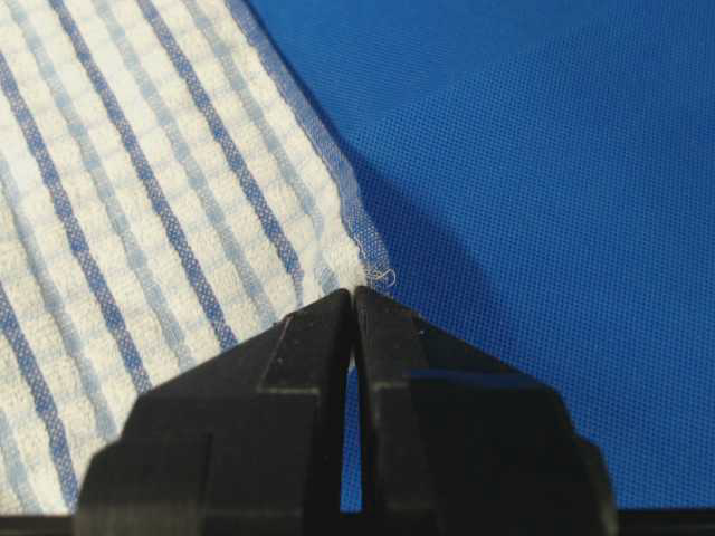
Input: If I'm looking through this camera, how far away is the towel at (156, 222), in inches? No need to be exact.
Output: Estimated at 8 inches.
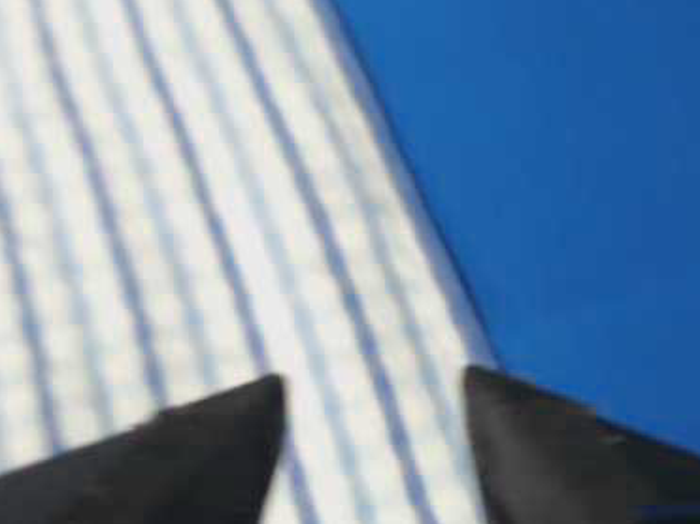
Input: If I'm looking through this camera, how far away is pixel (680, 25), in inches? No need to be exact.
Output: Estimated at 15 inches.
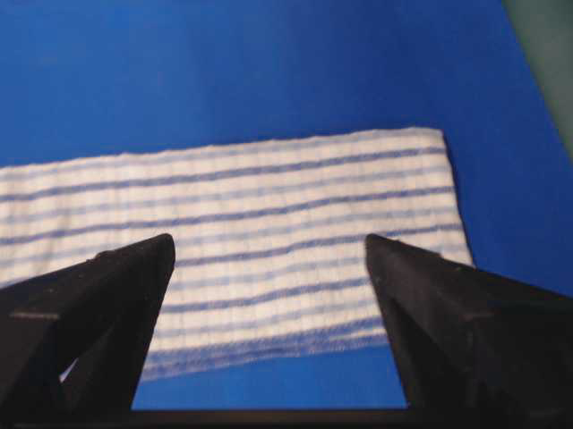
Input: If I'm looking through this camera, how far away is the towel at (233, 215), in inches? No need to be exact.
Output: Estimated at 14 inches.
